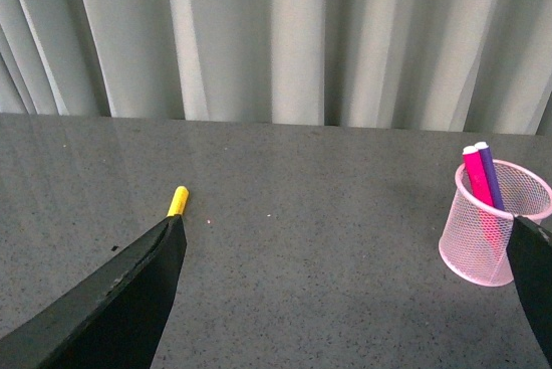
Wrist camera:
How far should the end effector advance along its axis to be level with the yellow marker, in centimetres? Number only.
29.1

Please estimate how far the purple pen lies ahead of the gripper tips along its pointing axis. (in centimetres) Number only.
25.0

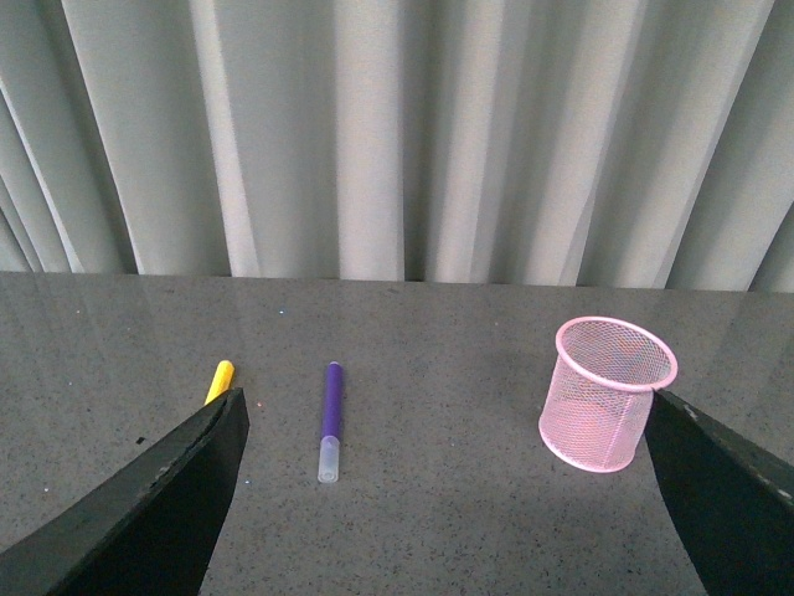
How far should the end effector advance along its axis to be level with the purple pen, in centimetres? Number only.
24.8

Please estimate how far the yellow marker lies ahead of the gripper tips along its pointing axis. (in centimetres) Number only.
30.3

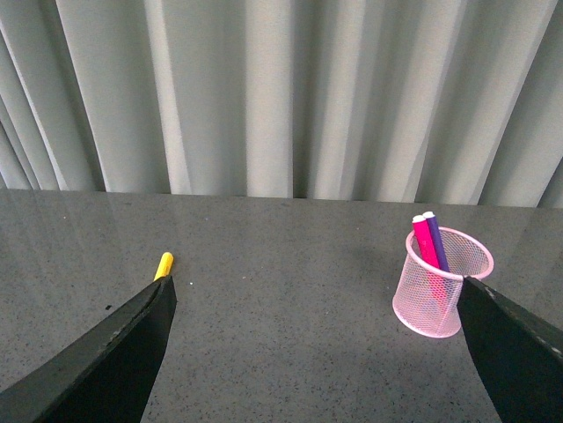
How far should the end effector advance along its axis to be level with the purple pen, in centimetres? Number only.
25.2

Please estimate how far the yellow marker lies ahead of the gripper tips along its pointing axis. (in centimetres) Number only.
30.7

